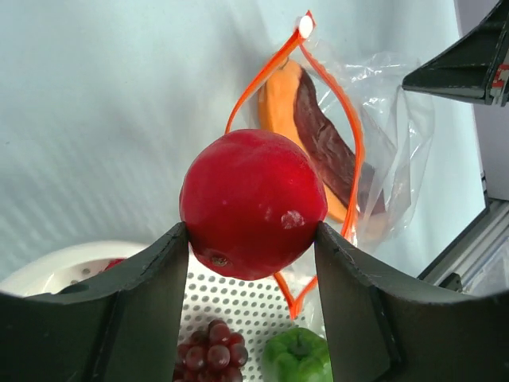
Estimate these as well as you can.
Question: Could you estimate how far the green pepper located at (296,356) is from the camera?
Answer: 32.0 cm

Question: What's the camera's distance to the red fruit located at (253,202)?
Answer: 12.2 cm

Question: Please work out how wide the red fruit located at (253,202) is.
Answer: 6.3 cm

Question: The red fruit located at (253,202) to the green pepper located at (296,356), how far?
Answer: 26.2 cm

